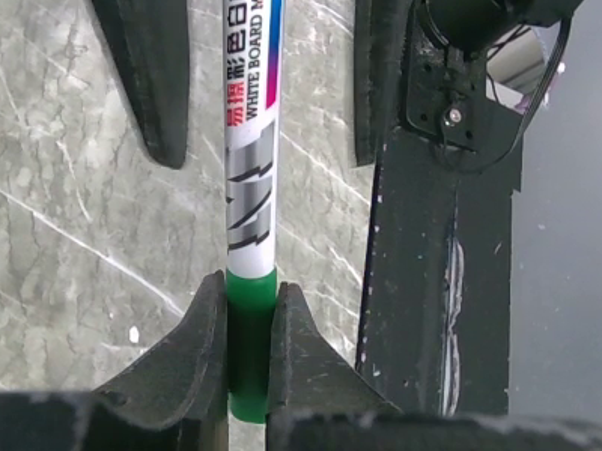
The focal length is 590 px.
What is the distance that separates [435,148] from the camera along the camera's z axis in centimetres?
42.0

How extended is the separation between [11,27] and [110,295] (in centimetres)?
15.3

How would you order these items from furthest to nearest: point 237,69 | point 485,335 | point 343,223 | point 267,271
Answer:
1. point 485,335
2. point 343,223
3. point 267,271
4. point 237,69

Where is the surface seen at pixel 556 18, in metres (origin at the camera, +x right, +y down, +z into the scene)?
(0.159, -0.129, 0.368)

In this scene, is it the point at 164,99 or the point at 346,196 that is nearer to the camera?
the point at 164,99

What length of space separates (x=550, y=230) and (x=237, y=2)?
41.4 centimetres

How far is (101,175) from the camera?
0.314m

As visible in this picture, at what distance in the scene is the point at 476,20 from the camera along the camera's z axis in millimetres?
405

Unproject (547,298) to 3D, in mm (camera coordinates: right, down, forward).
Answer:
(181, 54, 436)

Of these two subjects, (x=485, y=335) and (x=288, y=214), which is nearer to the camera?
(x=288, y=214)

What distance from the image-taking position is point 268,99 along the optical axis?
102 mm

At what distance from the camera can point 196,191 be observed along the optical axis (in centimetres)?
33.6

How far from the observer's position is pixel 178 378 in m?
0.084

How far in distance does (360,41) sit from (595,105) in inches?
19.39

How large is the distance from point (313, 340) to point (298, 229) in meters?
0.259

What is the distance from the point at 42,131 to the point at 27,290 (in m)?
0.084

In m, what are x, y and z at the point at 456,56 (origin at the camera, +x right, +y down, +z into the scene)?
(0.114, -0.125, 0.435)

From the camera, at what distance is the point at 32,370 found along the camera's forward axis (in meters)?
0.279

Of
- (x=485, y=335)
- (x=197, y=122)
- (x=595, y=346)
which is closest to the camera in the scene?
(x=197, y=122)

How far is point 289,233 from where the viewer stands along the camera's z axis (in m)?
0.357

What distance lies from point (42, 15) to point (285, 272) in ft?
0.649

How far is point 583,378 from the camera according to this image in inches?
17.13
